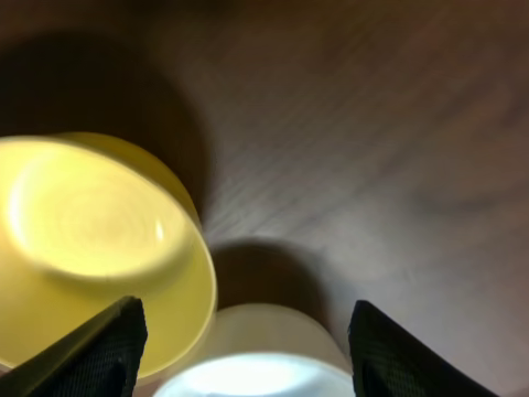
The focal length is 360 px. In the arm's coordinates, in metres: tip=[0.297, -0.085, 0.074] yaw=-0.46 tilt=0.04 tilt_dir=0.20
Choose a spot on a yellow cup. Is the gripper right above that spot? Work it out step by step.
Yellow cup: pixel (51, 229)
Where the gripper would land: (238, 198)
Gap right in the picture: about -0.093 m
Gap up in the picture: about -0.016 m
Picture right, in the arm's axes = (cos(yaw), sin(yaw)) = (cos(-0.46), sin(-0.46)) = (0.896, -0.444)
Picture up, in the arm's axes = (-sin(yaw), cos(yaw)) = (0.444, 0.896)
Move = gap right * picture right + gap up * picture up = -0.093 * (0.896, -0.444) + (-0.016) * (0.444, 0.896) = (-0.090, 0.027) m
Target = tip + move = (0.297, -0.085) + (-0.090, 0.027) = (0.207, -0.058) m
Distance to move = sqrt((-0.090)^2 + 0.027^2) = 0.094 m
Lined up (within 0.02 m)? 0.094 >= 0.02, so no
